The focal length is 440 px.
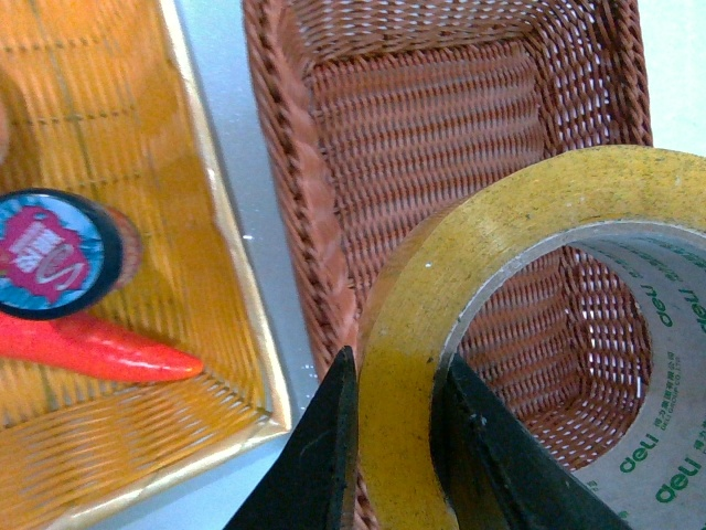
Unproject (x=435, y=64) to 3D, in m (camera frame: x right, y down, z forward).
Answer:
(0.055, -0.136, 0.290)

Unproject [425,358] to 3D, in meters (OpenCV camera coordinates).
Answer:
(0.014, 0.017, 0.086)

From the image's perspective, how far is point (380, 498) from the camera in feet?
0.28

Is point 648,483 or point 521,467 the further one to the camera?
point 648,483

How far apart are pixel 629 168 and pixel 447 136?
220 millimetres

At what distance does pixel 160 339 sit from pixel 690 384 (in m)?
0.24

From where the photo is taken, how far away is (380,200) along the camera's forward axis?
276 mm

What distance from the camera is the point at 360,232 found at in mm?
272

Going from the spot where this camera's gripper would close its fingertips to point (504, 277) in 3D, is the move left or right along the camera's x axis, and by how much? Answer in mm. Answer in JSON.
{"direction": "right", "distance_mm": 21}

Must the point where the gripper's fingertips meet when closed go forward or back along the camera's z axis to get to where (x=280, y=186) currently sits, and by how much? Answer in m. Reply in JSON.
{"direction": "forward", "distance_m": 0.103}

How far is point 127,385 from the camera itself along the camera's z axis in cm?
24.0

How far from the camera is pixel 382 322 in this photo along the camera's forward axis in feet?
0.28

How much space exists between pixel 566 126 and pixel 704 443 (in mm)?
255

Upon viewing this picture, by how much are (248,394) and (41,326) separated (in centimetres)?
10.1

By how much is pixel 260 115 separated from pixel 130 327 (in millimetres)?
134

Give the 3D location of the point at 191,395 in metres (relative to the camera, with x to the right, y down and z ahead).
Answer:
(-0.087, 0.067, 0.235)

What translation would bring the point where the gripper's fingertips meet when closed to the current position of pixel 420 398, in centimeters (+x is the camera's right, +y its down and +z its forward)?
(0.4, 0.3, -1.6)

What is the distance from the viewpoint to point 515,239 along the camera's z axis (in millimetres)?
85

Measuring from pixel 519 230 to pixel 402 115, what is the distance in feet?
0.71

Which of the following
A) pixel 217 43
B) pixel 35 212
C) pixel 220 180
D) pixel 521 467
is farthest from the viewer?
pixel 217 43

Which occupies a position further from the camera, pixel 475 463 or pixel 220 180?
pixel 220 180

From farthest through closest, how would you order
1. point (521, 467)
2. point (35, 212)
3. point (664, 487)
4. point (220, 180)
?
point (220, 180) > point (35, 212) > point (664, 487) > point (521, 467)

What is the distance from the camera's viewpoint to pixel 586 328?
330 millimetres

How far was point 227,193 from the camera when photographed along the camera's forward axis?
20.5 centimetres

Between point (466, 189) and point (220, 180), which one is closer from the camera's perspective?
point (220, 180)

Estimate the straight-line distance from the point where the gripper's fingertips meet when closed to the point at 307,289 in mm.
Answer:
113

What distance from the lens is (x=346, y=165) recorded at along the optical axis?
0.885 ft
